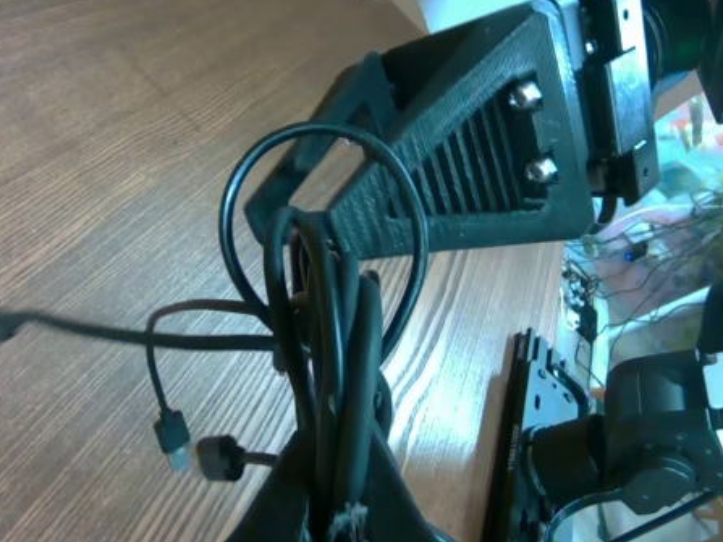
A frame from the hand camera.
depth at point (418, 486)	14.9 inches
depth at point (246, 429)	12.5 inches
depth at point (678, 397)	13.3 inches
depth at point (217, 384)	12.6 inches
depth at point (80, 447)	10.1 inches
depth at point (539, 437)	16.6 inches
